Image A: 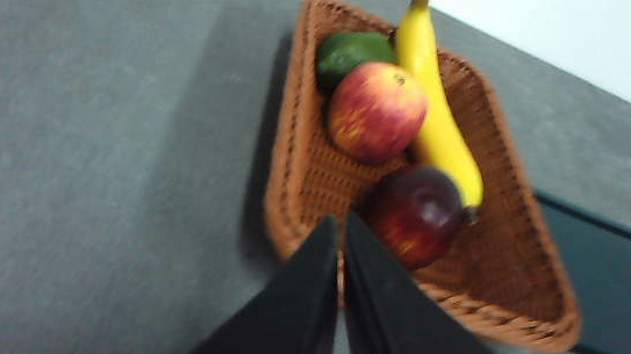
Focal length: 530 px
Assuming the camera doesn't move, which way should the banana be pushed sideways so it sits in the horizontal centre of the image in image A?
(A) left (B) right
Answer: (A)
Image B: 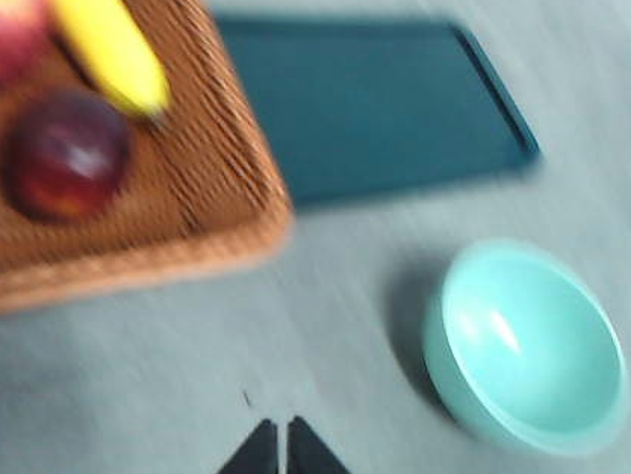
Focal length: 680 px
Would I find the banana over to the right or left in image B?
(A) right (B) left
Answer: (B)
